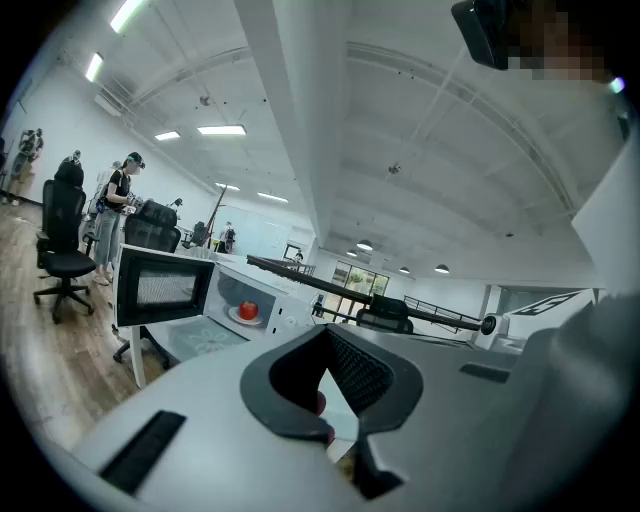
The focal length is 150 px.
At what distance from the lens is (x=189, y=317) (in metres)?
0.481

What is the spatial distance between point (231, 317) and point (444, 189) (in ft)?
13.891

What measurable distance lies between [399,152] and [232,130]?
314.3cm

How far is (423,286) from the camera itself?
5766 millimetres

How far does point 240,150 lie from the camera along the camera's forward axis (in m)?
3.314

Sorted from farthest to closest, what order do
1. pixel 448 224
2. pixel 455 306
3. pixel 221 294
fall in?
pixel 455 306, pixel 448 224, pixel 221 294

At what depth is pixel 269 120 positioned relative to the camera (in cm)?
233.7

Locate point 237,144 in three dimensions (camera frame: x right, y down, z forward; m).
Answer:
(-2.148, -2.826, 3.095)

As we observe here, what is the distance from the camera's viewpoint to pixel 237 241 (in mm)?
4929

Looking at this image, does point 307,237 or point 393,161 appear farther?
point 307,237

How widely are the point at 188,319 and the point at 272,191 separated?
5386mm

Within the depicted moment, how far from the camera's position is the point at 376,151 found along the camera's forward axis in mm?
2597

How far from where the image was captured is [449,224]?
370.0 centimetres

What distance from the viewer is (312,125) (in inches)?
51.12

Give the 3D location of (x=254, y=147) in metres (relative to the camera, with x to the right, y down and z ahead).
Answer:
(-1.672, -2.686, 3.162)

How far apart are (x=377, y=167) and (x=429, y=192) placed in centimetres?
142.9

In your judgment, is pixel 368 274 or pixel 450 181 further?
pixel 368 274

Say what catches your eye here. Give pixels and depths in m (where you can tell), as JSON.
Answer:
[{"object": "bench", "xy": [160, 334]}, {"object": "white microwave", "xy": [290, 301], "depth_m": 0.495}, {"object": "white plate", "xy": [237, 319], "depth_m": 0.564}]
